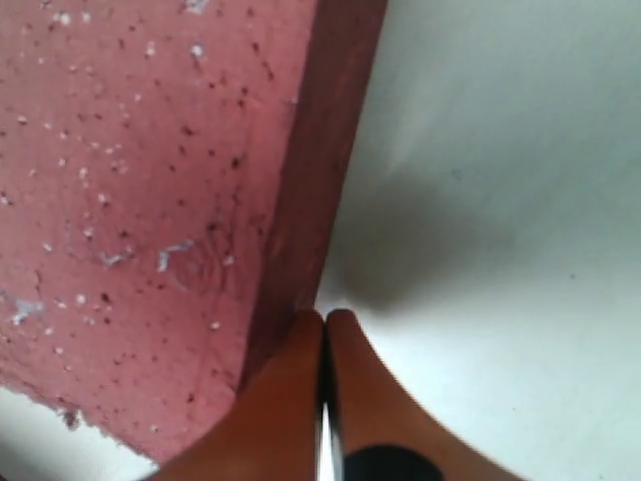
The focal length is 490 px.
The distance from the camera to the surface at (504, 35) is 4.5 inches.
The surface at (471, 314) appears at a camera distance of 5.0 inches.
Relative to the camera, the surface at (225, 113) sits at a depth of 3.3 inches.
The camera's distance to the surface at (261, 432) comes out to 2.7 inches.
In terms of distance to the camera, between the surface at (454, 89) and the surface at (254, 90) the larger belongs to the surface at (454, 89).
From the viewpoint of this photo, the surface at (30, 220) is 4.1 inches away.
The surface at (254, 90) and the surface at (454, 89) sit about 2.3 inches from each other.
